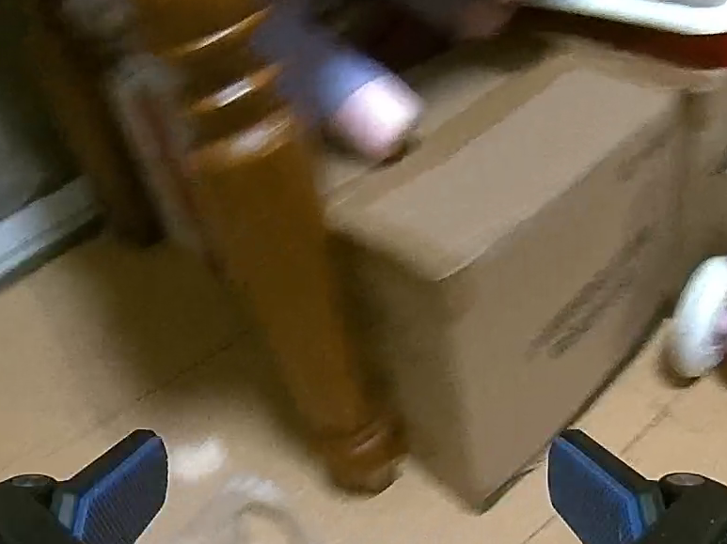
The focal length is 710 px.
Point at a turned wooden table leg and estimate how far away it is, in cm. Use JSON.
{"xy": [199, 12], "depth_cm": 39.4}
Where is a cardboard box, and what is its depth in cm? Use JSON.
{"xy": [507, 262], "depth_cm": 51.6}
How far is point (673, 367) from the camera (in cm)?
74.1
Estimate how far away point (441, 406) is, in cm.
58.6
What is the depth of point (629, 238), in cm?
64.2
